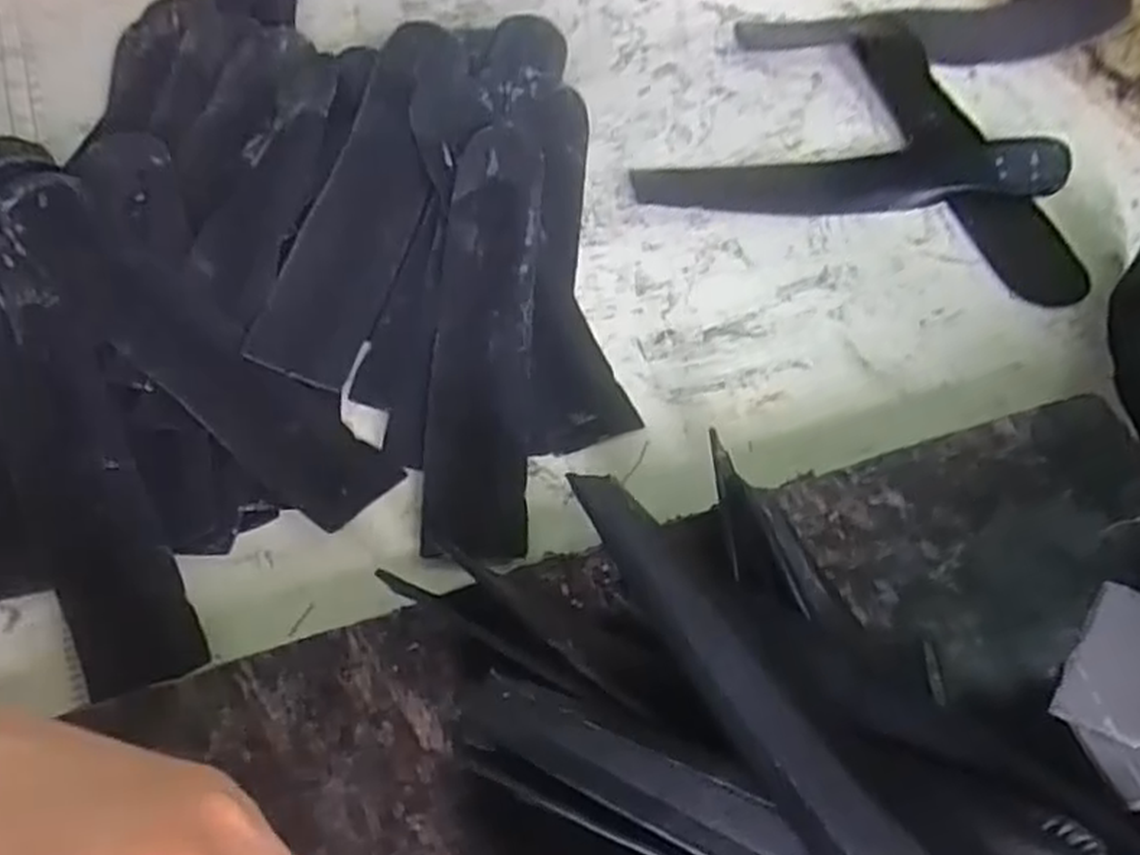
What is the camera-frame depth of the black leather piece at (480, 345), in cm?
30.9
